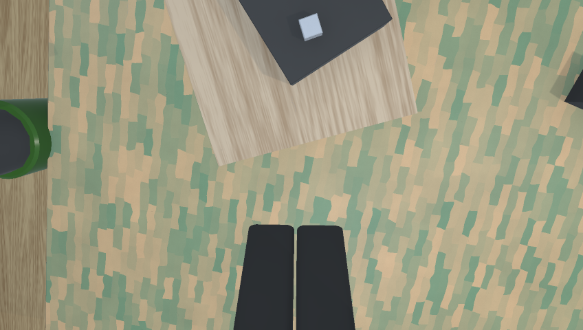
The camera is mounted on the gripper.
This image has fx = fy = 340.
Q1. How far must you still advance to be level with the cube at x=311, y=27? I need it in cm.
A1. 25.1 centimetres

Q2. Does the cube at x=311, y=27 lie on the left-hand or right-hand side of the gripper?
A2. Right

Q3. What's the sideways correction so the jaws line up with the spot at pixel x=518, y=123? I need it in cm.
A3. Right: 24.1 centimetres

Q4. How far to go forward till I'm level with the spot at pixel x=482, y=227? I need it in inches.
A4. 8.3 inches

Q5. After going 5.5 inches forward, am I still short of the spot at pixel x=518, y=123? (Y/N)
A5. Y

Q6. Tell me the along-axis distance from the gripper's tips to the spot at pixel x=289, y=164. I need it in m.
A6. 0.248 metres

